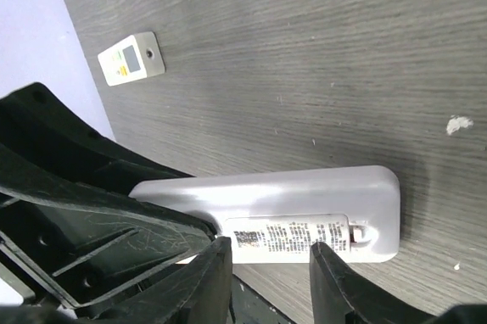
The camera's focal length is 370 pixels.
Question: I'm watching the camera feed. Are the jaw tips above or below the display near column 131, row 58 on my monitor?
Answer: Below.

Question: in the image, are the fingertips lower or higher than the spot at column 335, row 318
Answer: Higher.

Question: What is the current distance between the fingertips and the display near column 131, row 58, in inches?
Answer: 10.5 inches.

